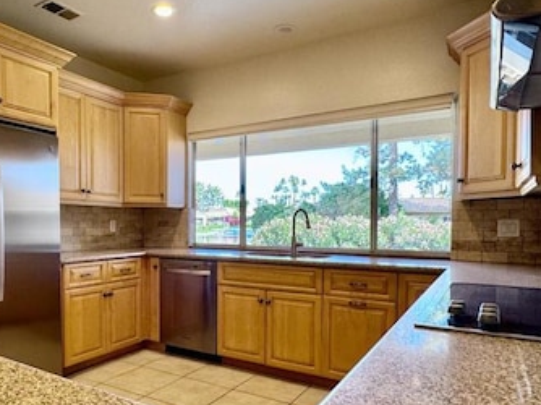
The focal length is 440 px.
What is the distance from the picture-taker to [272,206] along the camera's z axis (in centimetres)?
394

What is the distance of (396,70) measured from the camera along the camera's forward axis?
3.40 metres

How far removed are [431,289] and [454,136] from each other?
1667mm

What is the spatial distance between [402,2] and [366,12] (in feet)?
0.74

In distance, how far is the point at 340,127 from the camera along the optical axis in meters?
3.71

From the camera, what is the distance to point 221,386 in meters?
2.90

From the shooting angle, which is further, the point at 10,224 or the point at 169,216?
the point at 169,216

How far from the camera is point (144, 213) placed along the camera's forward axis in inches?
172

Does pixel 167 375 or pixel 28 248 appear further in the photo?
pixel 167 375

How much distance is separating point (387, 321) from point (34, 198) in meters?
2.35

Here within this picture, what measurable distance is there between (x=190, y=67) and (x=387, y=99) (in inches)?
71.4

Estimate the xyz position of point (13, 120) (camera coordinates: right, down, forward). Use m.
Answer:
(-1.60, -0.51, 2.56)

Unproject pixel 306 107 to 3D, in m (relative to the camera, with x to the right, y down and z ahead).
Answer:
(0.26, -0.75, 3.69)

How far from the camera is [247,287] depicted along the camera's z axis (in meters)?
3.23

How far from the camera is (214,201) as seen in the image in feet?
13.8

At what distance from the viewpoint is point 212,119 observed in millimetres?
4079

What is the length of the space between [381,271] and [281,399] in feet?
3.41

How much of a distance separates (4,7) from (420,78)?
2.89m

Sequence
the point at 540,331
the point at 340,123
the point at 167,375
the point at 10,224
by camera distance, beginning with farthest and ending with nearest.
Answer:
the point at 340,123 → the point at 167,375 → the point at 10,224 → the point at 540,331

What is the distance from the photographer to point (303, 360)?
302cm

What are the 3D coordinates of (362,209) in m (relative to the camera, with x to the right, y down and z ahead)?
(0.69, 0.07, 3.59)

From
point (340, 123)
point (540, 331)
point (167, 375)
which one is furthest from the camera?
point (340, 123)
